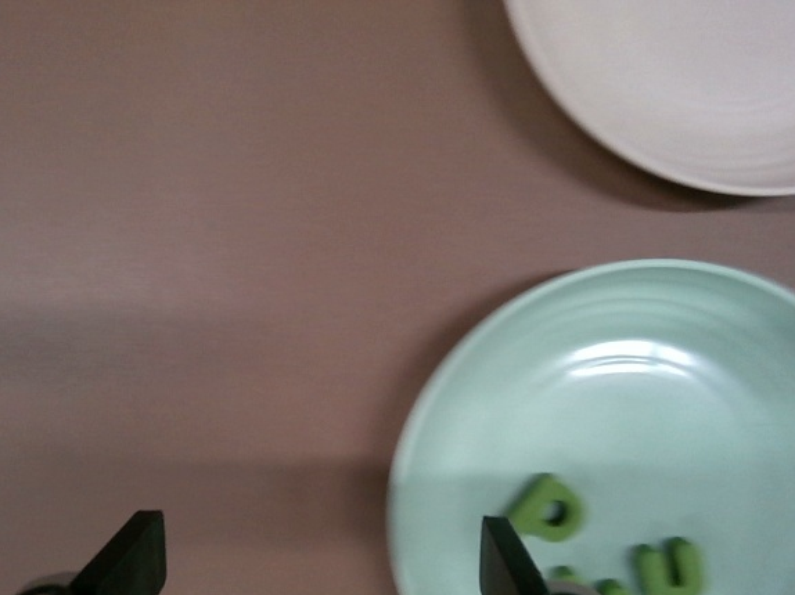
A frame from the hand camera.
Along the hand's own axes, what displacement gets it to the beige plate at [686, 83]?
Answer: Right by 144 millimeters, up by 161 millimeters, forward by 67 millimeters.
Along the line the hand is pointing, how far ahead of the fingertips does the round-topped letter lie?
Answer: 55 millimeters.
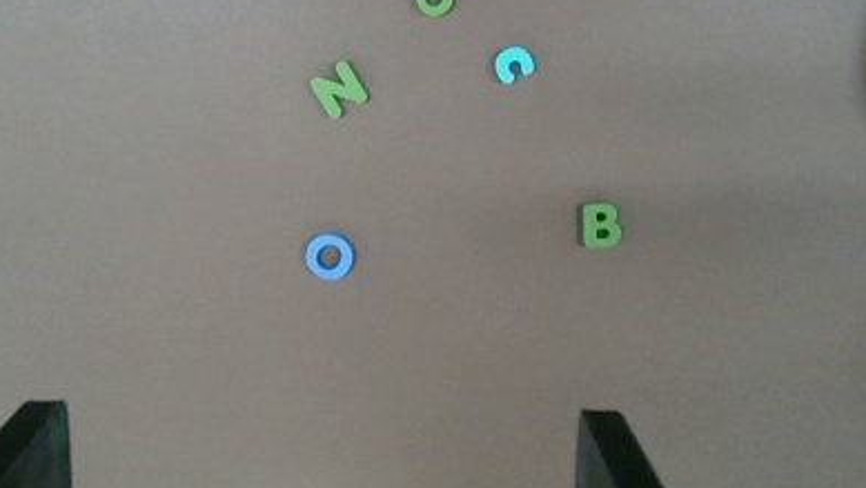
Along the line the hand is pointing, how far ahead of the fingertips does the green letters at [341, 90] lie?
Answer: 430 millimeters.
